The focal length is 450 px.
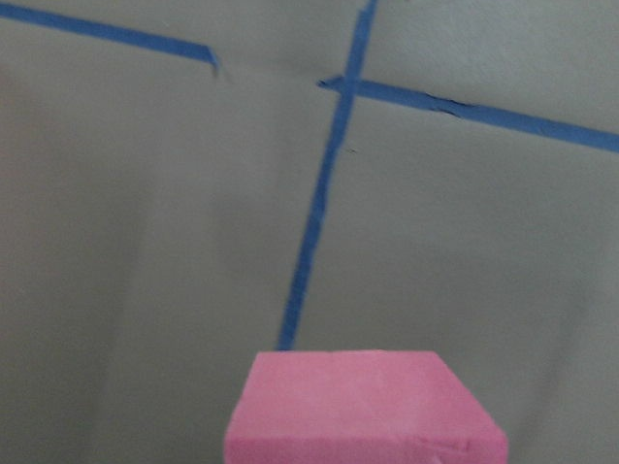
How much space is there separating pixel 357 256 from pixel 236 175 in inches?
3.55

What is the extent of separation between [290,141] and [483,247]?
131 mm

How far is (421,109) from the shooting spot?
26.6 cm

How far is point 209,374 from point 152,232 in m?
0.095

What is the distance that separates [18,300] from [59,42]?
0.172 metres

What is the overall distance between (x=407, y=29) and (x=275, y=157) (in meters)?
0.110

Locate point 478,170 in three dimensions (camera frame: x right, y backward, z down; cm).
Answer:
(9.9, -26.2, -3.6)

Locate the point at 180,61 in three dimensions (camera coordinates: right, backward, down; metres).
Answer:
(-0.081, -0.284, -0.108)

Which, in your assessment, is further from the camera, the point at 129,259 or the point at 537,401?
the point at 129,259

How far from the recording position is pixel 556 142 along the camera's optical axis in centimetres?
25.7

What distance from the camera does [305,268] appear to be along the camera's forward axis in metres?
0.273

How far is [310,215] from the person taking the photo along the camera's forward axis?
0.273 m

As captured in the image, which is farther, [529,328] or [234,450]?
[529,328]

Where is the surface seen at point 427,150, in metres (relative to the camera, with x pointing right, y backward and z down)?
(0.070, -0.265, -0.048)

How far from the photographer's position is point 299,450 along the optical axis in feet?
0.328

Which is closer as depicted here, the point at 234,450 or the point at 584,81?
the point at 234,450

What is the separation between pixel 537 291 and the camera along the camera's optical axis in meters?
0.257

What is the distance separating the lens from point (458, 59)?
0.867ft

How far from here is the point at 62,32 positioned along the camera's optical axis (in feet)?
0.963

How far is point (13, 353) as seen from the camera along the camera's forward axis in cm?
29.4

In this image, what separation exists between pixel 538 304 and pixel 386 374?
16.0cm
